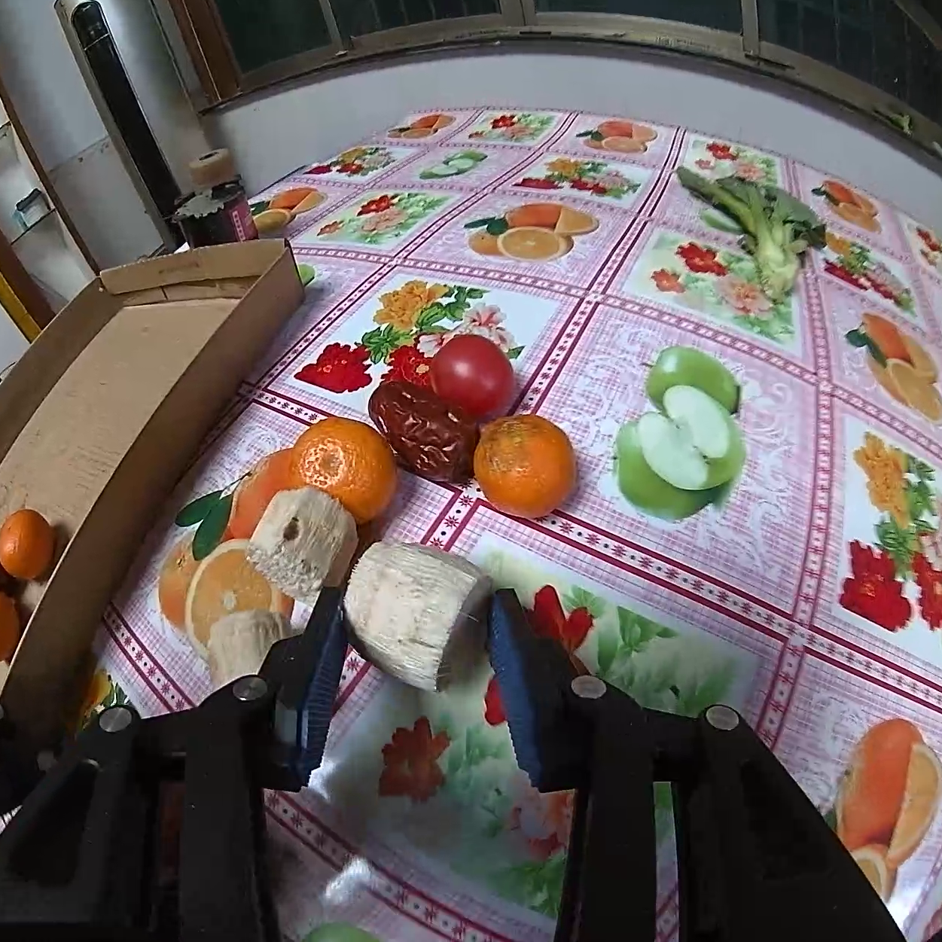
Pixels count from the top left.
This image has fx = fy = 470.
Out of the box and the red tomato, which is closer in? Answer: The red tomato
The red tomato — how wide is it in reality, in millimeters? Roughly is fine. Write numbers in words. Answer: Thirty-two millimetres
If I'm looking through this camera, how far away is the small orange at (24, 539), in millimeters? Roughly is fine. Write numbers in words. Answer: One hundred fifty-six millimetres
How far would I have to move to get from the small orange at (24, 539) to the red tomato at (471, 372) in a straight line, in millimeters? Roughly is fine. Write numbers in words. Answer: Two hundred nine millimetres
